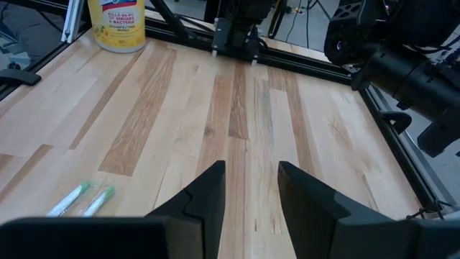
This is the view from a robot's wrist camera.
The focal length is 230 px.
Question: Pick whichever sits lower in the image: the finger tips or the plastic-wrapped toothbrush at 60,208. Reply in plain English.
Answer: In the image, the plastic-wrapped toothbrush at 60,208 appears lower than the finger tips.

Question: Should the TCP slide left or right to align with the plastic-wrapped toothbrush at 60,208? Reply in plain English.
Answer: I'm going with left.

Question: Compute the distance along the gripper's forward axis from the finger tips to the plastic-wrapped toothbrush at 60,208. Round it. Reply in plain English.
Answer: The plastic-wrapped toothbrush at 60,208: 13 cm.

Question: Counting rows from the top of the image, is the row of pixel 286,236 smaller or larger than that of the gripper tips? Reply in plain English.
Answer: The row number is larger for pixel 286,236.

